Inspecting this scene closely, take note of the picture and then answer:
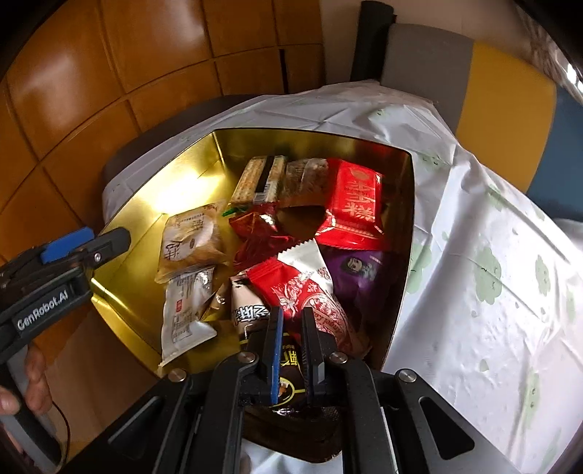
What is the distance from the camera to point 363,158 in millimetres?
232

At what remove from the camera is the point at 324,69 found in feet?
3.381

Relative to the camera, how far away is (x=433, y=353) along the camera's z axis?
13.0 cm

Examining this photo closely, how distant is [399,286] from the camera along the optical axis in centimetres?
11.8

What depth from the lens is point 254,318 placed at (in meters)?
0.121

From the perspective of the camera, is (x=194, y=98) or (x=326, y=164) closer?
(x=326, y=164)

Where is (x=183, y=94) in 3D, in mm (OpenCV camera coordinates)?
(-407, -616, 625)

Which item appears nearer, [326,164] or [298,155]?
[326,164]

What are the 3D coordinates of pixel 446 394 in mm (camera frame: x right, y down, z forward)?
(114, 101, 109)

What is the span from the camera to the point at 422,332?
0.143 m

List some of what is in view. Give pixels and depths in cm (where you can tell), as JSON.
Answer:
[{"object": "tablecloth", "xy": [491, 274]}, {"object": "gold tin", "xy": [190, 175], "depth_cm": 27.7}, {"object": "beige pastry pack", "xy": [191, 240], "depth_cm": 18.6}, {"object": "cracker pack", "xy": [261, 179], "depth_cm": 23.8}, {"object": "dark brown snack pack", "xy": [289, 368], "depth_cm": 11.1}, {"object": "purple pack", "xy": [359, 269], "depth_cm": 13.7}]

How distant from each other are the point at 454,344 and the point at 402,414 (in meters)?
0.123

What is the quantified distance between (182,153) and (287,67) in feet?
3.466

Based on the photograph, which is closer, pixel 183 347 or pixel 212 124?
pixel 183 347

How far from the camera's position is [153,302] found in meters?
0.182

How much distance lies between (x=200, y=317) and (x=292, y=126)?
14.39 inches

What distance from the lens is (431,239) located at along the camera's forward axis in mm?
189

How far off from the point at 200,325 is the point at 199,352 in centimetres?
3.4
